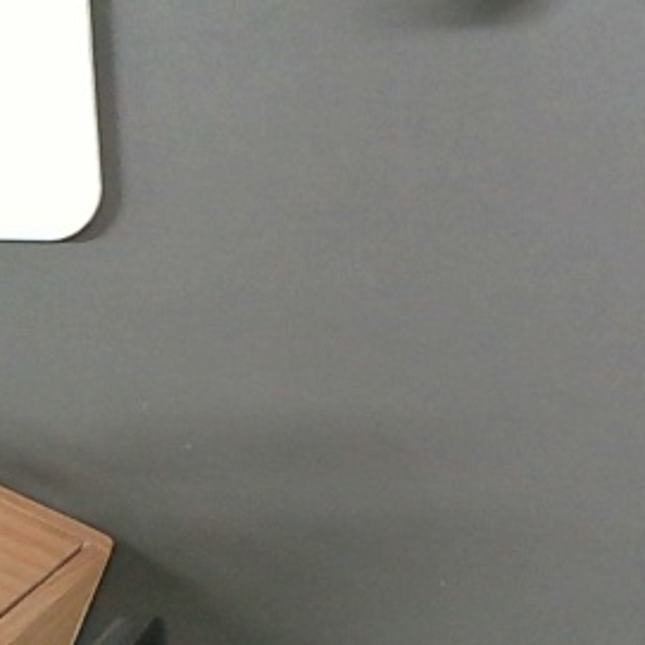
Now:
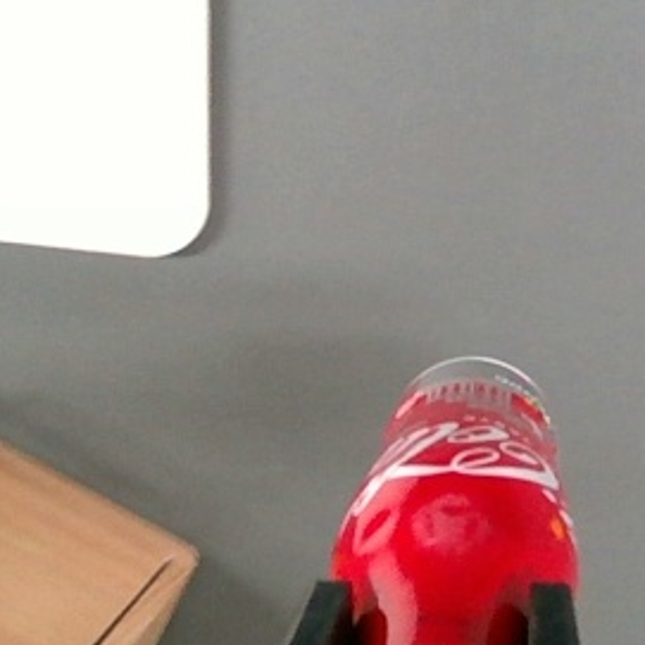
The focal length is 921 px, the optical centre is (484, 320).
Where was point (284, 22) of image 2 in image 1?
[161, 9]
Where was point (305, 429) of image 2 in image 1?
[211, 402]
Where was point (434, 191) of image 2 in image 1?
[314, 157]
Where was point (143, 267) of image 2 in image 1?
[44, 255]
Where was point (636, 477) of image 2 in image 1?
[535, 420]
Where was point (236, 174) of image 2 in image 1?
[127, 157]
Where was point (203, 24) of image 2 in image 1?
[86, 17]
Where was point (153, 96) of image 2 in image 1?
[43, 88]
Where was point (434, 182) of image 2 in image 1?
[313, 147]
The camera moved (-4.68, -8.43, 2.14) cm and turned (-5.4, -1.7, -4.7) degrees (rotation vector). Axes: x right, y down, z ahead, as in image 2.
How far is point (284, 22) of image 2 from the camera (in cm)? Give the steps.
Match in image 1: (161, 9)
Lens distortion: small
Without the rotation = (161, 9) rotated by (5.4, 1.7, 4.7) degrees = (210, -113)
Parallax in y = -113 - 22 = -135 px
Pixels from centre = -113 - 320 = -433 px
Depth = (focal length * move down - pixels from centre * move ahead) / parallax = (921 * (-8.43) - (-433) * 2.14) / (-135) = (-7764.03 - (-926.62)) / (-135) = -6837.41 / (-135) = 50.6 cm
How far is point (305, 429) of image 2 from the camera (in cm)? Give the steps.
Match in image 1: (211, 402)
Lens distortion: small
Without the rotation = (211, 402) rotated by (5.4, 1.7, 4.7) degrees = (239, 293)
Parallax in y = 293 - 429 = -136 px
Pixels from centre = 293 - 320 = -27 px
Depth = (focal length * move down - pixels from centre * move ahead) / parallax = (921 * (-8.43) - (-27) * 2.14) / (-136) = (-7764.03 - (-57.78)) / (-136) = -7706.25 / (-136) = 56.7 cm
